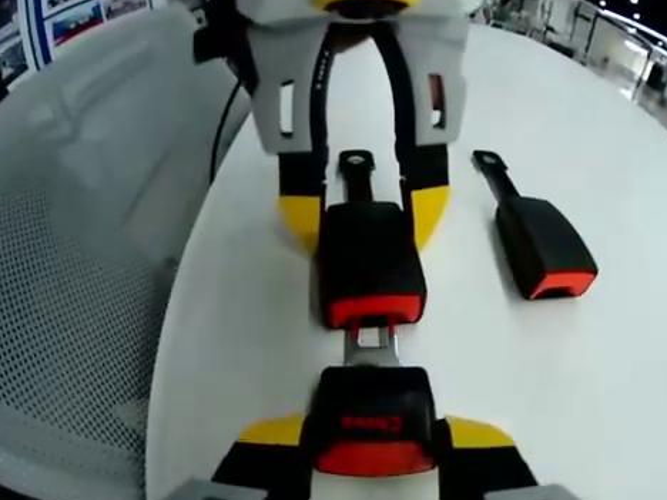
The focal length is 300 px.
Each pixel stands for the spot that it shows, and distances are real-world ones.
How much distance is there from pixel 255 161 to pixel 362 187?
0.105m

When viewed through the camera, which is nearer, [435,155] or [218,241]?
[435,155]

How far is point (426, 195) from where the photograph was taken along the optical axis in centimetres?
14.3

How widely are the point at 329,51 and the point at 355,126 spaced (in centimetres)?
17.4

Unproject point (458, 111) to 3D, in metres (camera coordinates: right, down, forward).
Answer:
(0.054, -0.064, 0.119)

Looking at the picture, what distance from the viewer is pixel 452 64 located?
105 millimetres

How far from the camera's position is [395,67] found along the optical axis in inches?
4.56

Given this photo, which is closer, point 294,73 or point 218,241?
point 294,73

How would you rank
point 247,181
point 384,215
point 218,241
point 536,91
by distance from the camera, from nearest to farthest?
point 384,215
point 218,241
point 247,181
point 536,91

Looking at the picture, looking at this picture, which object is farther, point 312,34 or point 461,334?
point 461,334

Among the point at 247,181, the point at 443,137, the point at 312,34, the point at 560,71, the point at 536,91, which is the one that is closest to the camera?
the point at 312,34

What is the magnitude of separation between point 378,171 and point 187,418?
21.0 cm

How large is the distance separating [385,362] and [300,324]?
0.050 meters

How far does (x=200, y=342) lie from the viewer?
0.150m

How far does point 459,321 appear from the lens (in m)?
0.146

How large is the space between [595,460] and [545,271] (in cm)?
11.2

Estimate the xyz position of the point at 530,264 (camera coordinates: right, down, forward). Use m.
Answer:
(0.108, 0.005, 0.141)

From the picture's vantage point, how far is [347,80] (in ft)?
1.239

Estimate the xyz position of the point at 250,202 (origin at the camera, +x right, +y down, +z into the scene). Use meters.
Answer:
(-0.062, -0.036, 0.218)

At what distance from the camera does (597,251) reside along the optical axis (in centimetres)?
16.9

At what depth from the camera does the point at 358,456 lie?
0.304 feet

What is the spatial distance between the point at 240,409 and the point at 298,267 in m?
0.086

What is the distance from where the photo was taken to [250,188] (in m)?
0.229
